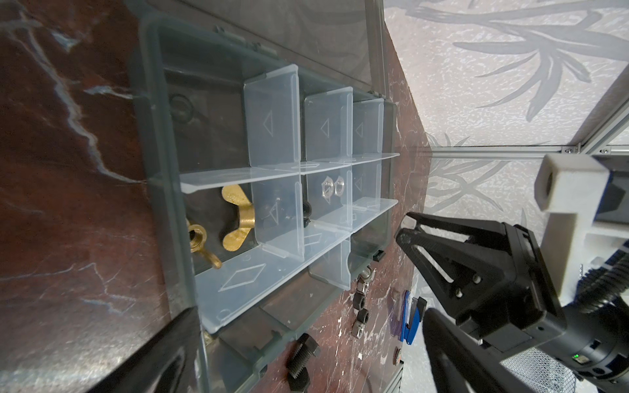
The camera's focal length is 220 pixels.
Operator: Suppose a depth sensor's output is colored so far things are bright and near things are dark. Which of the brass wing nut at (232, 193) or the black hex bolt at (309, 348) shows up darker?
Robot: the brass wing nut
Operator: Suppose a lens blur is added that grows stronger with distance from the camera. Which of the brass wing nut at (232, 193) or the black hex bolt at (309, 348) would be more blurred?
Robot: the black hex bolt
